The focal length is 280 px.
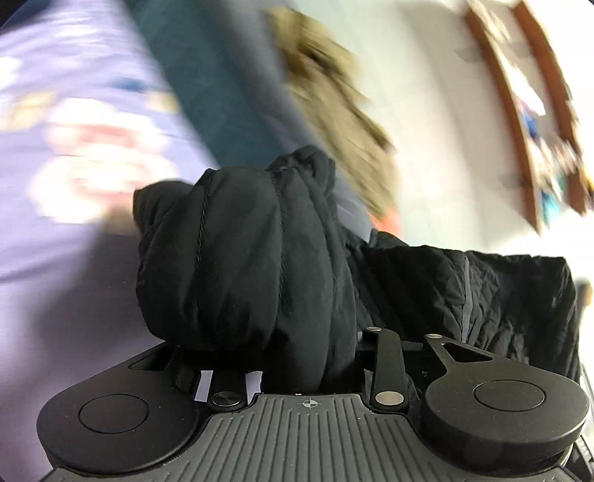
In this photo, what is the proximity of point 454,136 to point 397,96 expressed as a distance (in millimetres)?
330

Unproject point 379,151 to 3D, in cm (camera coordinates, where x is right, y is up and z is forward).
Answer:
(23.7, 30.7, 82.0)

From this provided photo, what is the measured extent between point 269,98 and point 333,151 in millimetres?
230

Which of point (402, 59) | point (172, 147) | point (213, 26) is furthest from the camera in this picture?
point (402, 59)

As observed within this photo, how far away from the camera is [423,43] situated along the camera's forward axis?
37.05 inches

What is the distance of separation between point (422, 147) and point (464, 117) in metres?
0.270

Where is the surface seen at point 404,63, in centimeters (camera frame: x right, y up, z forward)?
(46.5, 86.4, 102.6)

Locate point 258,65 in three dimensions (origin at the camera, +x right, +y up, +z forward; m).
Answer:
(-0.126, 0.501, 0.632)

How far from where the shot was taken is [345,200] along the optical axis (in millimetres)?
758

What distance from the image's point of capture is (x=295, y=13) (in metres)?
0.749

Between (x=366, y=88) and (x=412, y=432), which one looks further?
(x=366, y=88)

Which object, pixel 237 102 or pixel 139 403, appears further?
pixel 237 102

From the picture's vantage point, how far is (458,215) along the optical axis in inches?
50.27

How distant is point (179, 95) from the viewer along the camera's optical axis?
2.345 ft

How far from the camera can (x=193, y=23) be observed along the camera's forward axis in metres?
0.575

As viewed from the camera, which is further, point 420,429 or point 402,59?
point 402,59

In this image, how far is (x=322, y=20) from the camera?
1.020 m

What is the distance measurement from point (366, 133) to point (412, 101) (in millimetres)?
568

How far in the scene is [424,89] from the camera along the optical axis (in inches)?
41.53

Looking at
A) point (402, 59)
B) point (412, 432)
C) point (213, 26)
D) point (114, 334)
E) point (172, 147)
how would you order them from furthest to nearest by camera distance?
point (402, 59) → point (213, 26) → point (172, 147) → point (114, 334) → point (412, 432)

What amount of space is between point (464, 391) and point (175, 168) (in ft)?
1.167

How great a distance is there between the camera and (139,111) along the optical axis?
10.45 inches

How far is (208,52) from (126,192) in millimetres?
643
